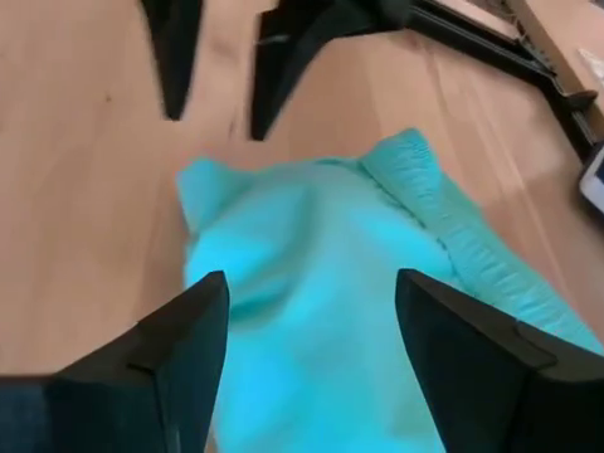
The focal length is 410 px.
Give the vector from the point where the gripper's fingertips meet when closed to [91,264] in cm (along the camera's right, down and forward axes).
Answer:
(-11.3, 0.1, 9.7)

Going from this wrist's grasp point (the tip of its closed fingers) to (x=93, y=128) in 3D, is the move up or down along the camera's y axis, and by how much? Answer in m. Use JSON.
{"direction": "up", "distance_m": 0.081}

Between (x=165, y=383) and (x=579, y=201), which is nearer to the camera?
(x=165, y=383)

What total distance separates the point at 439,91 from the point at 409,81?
0.148ft

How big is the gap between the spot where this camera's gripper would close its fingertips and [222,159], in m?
0.197

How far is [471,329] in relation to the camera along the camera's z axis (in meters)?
0.075

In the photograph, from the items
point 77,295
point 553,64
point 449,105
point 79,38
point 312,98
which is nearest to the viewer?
point 77,295

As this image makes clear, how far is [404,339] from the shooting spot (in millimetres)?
102

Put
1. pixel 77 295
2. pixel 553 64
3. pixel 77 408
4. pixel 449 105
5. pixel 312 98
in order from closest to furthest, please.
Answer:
pixel 77 408
pixel 77 295
pixel 312 98
pixel 449 105
pixel 553 64

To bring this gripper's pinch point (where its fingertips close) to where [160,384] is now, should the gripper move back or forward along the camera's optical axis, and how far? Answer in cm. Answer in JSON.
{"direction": "back", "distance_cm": 5.2}

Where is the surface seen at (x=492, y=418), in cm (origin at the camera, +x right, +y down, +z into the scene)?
(3.1, 3.2, 7.0)

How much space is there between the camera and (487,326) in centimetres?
7.5

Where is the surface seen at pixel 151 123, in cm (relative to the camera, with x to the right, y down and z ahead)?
(-10.3, -7.0, 27.4)

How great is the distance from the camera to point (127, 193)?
0.782ft

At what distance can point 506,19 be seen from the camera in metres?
0.766

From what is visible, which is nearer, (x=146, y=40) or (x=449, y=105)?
(x=146, y=40)

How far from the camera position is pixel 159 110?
28.3 centimetres

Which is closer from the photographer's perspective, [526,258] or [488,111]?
[526,258]

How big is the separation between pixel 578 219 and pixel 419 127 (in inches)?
8.44

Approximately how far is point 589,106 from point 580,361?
70.8 centimetres

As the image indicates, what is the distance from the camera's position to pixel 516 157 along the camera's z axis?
0.489 meters

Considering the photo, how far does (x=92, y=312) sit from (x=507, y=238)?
1.168 ft

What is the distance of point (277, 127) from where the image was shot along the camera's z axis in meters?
0.330

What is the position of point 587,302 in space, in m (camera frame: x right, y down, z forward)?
(0.263, 0.071, 0.395)

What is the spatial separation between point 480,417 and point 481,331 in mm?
15

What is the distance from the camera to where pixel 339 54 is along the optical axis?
0.437 m
